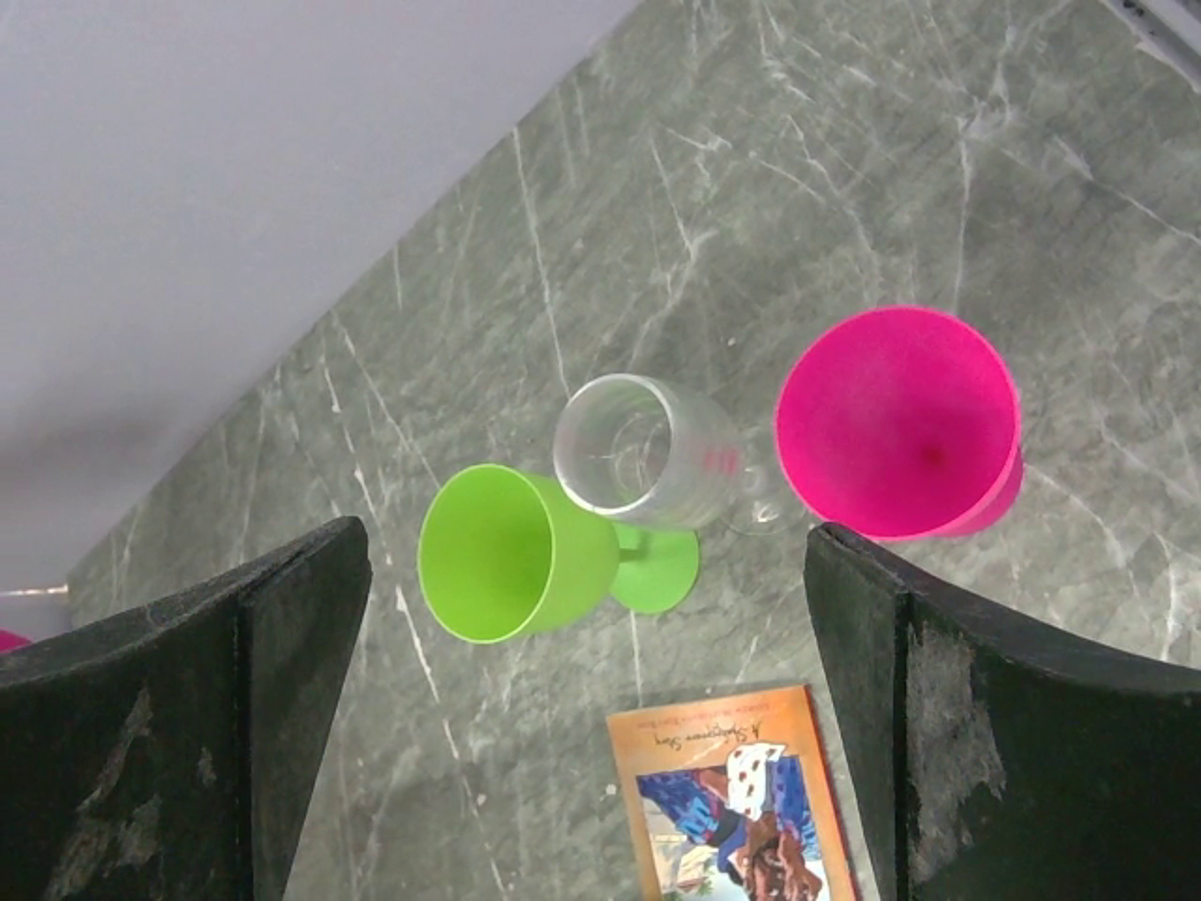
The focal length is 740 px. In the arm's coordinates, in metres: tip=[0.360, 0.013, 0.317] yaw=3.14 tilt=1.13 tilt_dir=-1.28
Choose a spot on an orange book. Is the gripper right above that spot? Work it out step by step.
Orange book: at (727, 796)
Where the gripper would land: (903, 555)
Error right in the image ≈ -0.104 m
Error up in the image ≈ -0.139 m
Image right, in the arm's axes = (cos(yaw), sin(yaw)) = (cos(3.14), sin(3.14)) = (-1.000, 0.002)
Image up, in the arm's axes = (-sin(yaw), cos(yaw)) = (-0.002, -1.000)
Move = error right × image right + error up × image up = -0.104 × (-1.000, 0.002) + (-0.139) × (-0.002, -1.000) = (0.104, 0.139) m
Target = tip + move = (0.360, 0.013) + (0.104, 0.139) = (0.464, 0.152) m
Length of the move = √(0.104² + 0.139²) = 0.174 m
Lined up (within 0.02 m)? 0.174 ≥ 0.02, so no
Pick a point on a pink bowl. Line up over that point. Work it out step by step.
Pink bowl: at (897, 417)
Where the gripper would land: (903, 555)
Error right in the image ≈ 0.019 m
Error up in the image ≈ 0.059 m
Image right, in the arm's axes = (cos(yaw), sin(yaw)) = (cos(3.14), sin(3.14)) = (-1.000, 0.002)
Image up, in the arm's axes = (-sin(yaw), cos(yaw)) = (-0.002, -1.000)
Move = error right × image right + error up × image up = 0.019 × (-1.000, 0.002) + 0.059 × (-0.002, -1.000) = (-0.019, -0.059) m
Target = tip + move = (0.360, 0.013) + (-0.019, -0.059) = (0.341, -0.046) m
Length of the move = √((-0.019)² + (-0.059)²) = 0.062 m
Lined up already (within 0.02 m)? 0.062 ≥ 0.02, so no
